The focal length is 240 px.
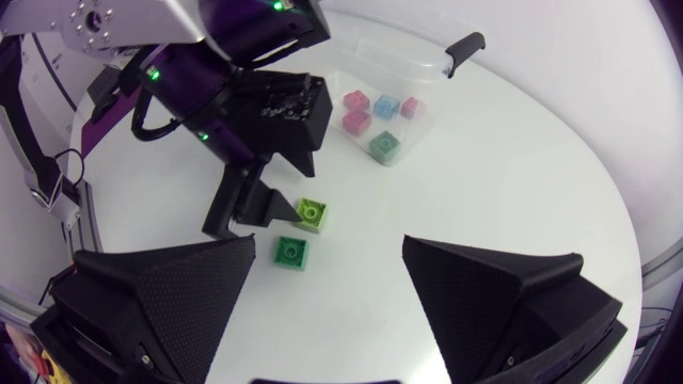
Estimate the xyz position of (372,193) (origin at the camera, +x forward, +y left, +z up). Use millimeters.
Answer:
(308, -53, -18)

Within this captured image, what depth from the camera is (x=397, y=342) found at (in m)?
0.208

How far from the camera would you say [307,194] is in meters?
0.311

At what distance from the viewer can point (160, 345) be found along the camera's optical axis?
0.037 m

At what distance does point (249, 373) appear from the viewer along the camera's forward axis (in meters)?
0.191

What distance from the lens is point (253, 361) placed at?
20.0 centimetres

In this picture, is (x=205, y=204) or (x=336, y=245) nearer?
(x=336, y=245)

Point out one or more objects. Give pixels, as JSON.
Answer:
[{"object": "clear container", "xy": [418, 77]}]

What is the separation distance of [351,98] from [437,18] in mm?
179

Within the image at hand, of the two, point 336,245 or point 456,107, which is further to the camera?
point 456,107

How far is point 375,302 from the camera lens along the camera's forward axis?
235mm

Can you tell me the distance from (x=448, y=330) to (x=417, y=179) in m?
0.270

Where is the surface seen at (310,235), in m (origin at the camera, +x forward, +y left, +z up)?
(0.282, 0.026, -0.066)

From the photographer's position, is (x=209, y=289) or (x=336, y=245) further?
(x=336, y=245)

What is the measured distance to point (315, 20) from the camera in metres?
0.106

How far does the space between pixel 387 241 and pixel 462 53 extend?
218 mm

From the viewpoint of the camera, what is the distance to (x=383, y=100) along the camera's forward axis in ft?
0.784

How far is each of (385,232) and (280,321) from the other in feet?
0.524
